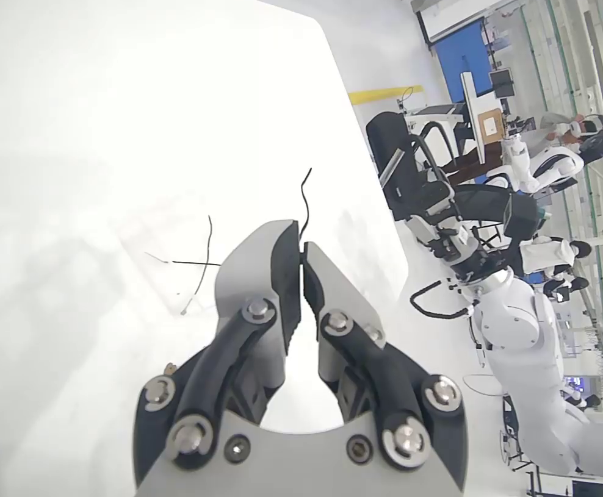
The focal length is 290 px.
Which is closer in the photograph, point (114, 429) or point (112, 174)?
point (114, 429)

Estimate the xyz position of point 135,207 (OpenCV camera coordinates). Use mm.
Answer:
(-135, -34, 232)

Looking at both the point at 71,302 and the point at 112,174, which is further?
the point at 112,174

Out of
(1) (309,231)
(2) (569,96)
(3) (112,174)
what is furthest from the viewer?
(2) (569,96)

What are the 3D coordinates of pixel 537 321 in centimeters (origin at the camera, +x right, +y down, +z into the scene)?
(34.7, 10.8, 41.8)

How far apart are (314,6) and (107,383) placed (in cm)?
267.7

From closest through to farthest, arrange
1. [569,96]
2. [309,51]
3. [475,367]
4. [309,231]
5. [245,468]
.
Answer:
1. [245,468]
2. [309,231]
3. [309,51]
4. [475,367]
5. [569,96]

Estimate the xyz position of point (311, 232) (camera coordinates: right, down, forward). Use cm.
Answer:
(1.5, -2.3, 42.7)

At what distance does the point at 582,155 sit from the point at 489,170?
640 millimetres

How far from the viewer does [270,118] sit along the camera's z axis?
1.284 feet

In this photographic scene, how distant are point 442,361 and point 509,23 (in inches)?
204.91

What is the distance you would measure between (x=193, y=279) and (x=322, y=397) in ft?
0.787

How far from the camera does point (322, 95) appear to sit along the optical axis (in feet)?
1.711

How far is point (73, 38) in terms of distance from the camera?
20.9 cm

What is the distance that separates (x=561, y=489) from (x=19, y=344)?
6.656 m

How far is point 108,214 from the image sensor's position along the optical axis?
0.216 m

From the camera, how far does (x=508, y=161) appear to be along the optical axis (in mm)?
2213

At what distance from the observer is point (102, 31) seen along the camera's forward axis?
0.228m

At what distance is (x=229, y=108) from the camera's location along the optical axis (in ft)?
1.092

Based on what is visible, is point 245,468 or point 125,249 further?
point 125,249

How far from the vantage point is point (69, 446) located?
0.569ft

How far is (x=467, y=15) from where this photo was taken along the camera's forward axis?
4242 mm

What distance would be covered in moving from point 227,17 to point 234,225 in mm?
274
